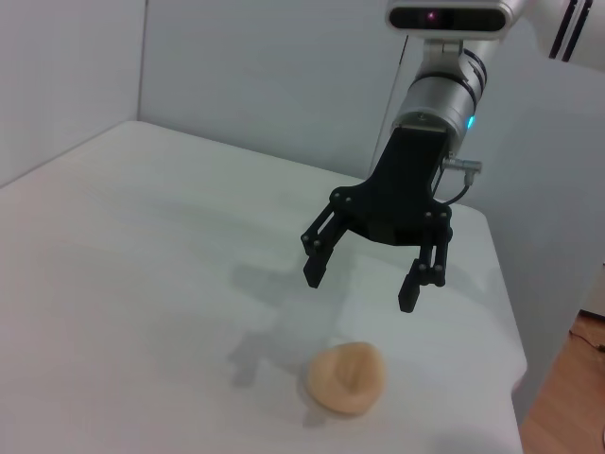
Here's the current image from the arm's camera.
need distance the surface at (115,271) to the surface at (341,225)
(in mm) 245
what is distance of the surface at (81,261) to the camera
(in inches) 22.0
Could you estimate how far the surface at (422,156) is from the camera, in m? 0.444
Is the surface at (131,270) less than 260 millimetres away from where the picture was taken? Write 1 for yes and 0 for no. 0
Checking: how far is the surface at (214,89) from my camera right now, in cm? 89.9
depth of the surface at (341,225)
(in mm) 435
